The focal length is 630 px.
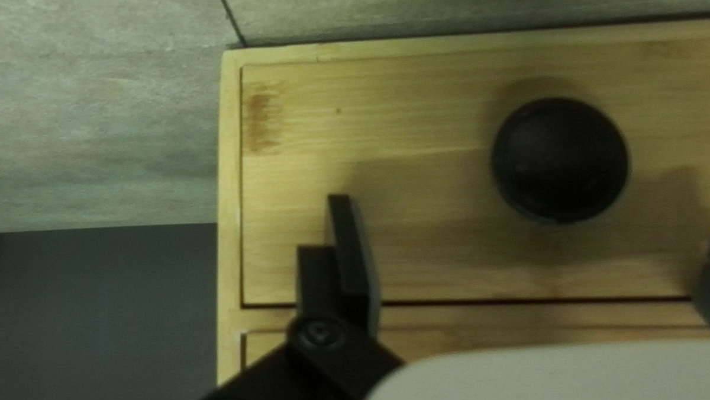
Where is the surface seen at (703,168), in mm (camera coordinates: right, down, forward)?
(89, -8, 177)

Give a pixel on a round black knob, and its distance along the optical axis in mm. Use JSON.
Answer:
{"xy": [560, 161], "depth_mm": 165}

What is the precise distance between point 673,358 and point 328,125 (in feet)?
0.366

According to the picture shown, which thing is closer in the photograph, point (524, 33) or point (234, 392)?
point (234, 392)

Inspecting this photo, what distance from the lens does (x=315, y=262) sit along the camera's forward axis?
132 mm

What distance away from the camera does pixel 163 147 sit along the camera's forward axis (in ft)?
0.951

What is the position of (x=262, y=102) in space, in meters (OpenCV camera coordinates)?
(-0.027, -0.028, 0.179)

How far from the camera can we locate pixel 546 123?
16.7cm

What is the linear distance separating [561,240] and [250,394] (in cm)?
10.2

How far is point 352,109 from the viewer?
179mm

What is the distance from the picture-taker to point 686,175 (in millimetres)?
176

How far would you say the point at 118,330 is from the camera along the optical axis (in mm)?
525

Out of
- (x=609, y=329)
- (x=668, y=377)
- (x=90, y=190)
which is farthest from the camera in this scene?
(x=90, y=190)

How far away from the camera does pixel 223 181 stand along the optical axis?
0.175 meters

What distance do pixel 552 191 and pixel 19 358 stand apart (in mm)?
517

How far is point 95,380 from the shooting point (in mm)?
521

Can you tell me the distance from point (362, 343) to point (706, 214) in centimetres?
11.4

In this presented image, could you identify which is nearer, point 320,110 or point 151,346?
point 320,110
